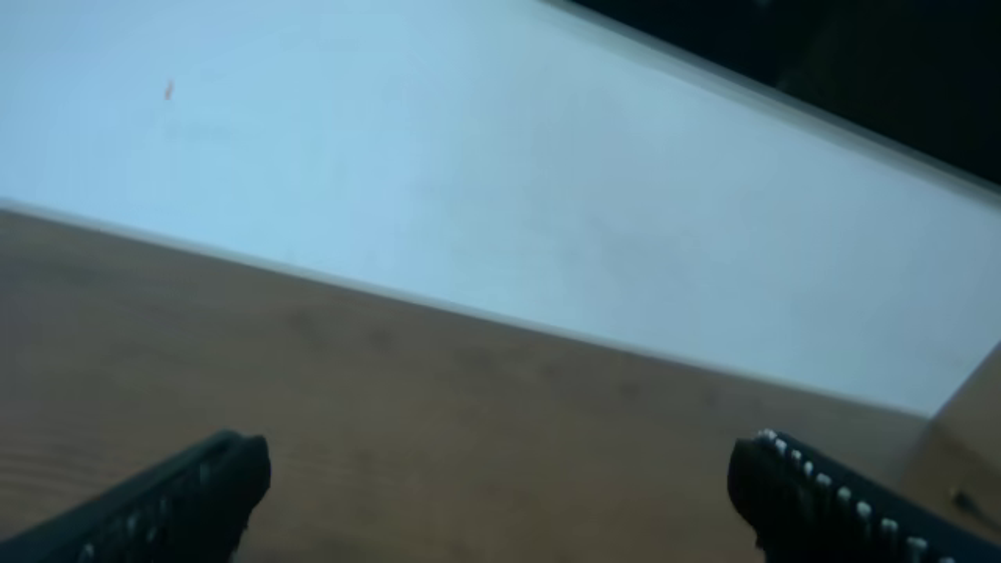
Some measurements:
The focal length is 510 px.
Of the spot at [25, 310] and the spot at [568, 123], the spot at [568, 123] is higher.
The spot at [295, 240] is 1.6 inches above the table.
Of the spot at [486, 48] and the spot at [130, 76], the spot at [130, 76] is lower.
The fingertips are 9.6 inches off the table.
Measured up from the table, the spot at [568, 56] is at 12.9 inches.
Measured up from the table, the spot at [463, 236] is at 3.9 inches.
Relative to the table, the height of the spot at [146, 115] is 5.3 inches.
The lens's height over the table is 12.3 inches.
